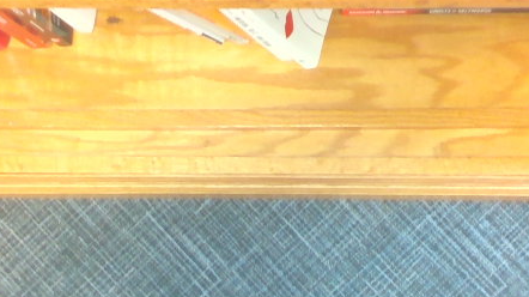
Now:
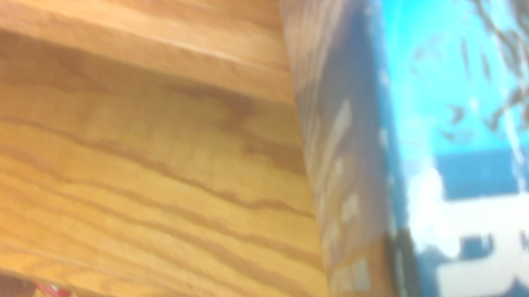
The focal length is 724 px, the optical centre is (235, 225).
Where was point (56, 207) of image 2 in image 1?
out of view
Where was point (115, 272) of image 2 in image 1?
out of view
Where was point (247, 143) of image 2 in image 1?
out of view
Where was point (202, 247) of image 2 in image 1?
out of view
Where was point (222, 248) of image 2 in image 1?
out of view
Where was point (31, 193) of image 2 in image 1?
out of view
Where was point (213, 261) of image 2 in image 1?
out of view
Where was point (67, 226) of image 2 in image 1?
out of view
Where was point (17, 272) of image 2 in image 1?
out of view
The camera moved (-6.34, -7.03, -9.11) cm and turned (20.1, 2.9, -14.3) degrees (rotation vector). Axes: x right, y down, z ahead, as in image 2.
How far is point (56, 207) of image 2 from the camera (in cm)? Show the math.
In image 1: out of view, so can't triangulate
Estimated depth ~ 59.5 cm
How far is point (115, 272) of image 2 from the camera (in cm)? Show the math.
In image 1: out of view, so can't triangulate
Estimated depth ~ 57.8 cm
